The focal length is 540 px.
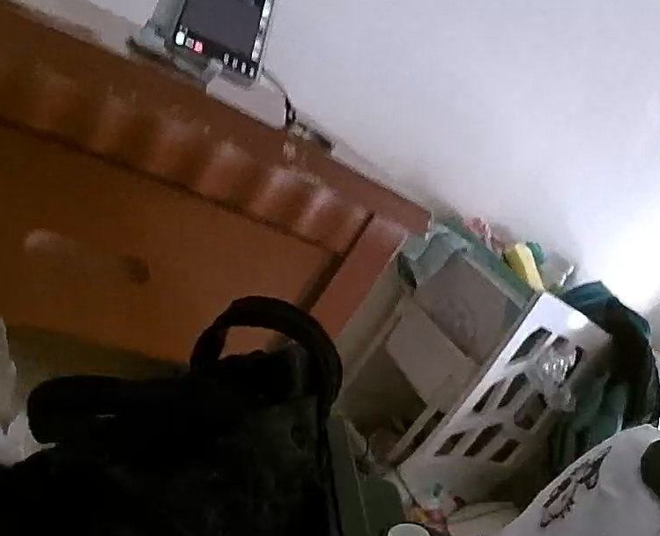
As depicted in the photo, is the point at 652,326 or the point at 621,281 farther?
the point at 652,326

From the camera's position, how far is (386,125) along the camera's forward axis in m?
0.847

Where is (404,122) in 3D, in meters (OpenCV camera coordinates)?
(0.124, -0.237, 0.858)

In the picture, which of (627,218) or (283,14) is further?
(627,218)

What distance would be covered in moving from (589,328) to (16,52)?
3.233ft

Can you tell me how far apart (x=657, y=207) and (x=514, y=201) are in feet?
1.965

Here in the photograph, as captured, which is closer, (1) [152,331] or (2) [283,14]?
(1) [152,331]

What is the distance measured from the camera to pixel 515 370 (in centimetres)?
88.9

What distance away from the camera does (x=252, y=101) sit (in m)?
0.358

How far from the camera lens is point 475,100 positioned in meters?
0.891

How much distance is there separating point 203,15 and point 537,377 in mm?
830

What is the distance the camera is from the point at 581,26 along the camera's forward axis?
899 mm

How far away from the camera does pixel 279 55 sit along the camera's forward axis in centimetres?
71.7

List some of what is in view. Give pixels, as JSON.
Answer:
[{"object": "black lace garment", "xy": [165, 502]}]

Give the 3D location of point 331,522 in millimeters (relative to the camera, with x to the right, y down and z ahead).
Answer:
(1, 41, 80)

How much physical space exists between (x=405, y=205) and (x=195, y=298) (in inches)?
7.22

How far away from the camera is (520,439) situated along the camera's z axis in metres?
1.042

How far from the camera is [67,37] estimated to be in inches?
10.19
